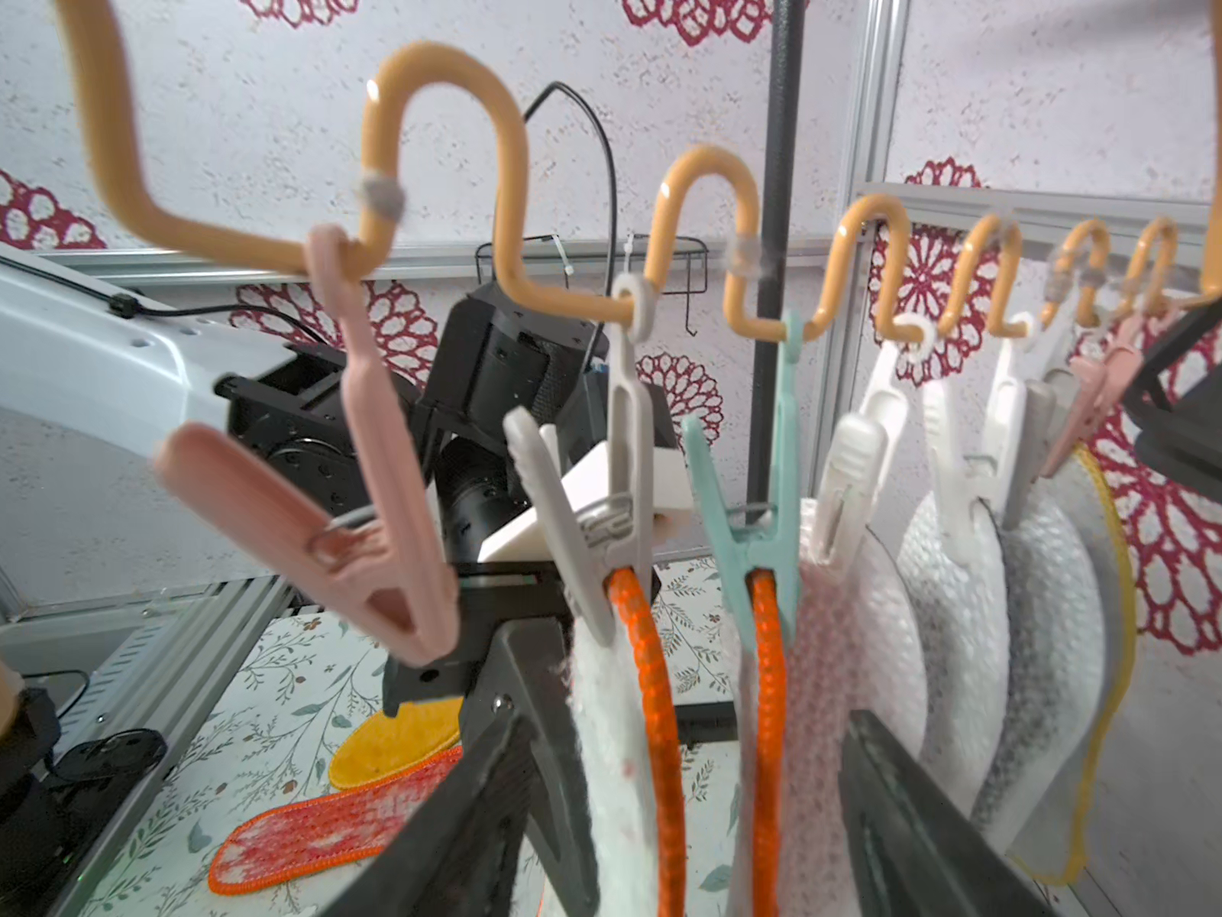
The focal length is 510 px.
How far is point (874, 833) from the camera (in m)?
0.075
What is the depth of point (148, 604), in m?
0.625
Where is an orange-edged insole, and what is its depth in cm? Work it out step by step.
Pixel: (336, 829)
Edge pixels: (327, 795), (349, 861)
Size in the image = sqrt((349 - 327)^2 + (861 - 795)^2) = 70 px
True size ≈ 5.7 cm
Distance = focal length * true size / size in the image = 510 * 5.7 / 70 = 41.5 cm
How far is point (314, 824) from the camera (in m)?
0.408
